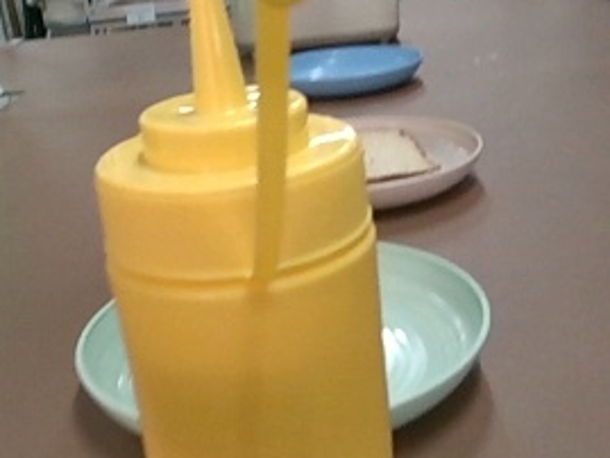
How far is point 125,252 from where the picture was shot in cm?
18.2

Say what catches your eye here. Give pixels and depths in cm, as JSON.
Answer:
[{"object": "yellow squeeze bottle", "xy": [261, 425], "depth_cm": 18.8}]

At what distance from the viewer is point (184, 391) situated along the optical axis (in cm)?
18.7

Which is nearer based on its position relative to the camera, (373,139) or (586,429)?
(586,429)

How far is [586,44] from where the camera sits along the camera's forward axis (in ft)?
3.69

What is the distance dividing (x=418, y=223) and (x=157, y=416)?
0.42 metres

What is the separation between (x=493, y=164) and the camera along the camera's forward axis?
0.70 metres

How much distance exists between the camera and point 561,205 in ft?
1.99

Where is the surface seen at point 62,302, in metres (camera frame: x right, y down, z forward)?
(-0.149, 0.045, 0.533)

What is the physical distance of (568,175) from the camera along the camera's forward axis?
662 mm

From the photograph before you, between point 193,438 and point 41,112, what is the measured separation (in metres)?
0.96

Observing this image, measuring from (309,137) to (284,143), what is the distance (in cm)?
2.0

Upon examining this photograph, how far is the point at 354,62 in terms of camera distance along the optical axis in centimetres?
106.6

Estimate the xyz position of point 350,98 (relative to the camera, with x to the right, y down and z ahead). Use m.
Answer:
(0.050, -0.145, 0.980)

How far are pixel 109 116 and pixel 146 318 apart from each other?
862mm

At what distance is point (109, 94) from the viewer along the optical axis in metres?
1.15

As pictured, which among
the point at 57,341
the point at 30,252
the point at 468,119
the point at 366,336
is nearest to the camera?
the point at 366,336

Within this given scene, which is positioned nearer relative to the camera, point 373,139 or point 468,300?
point 468,300
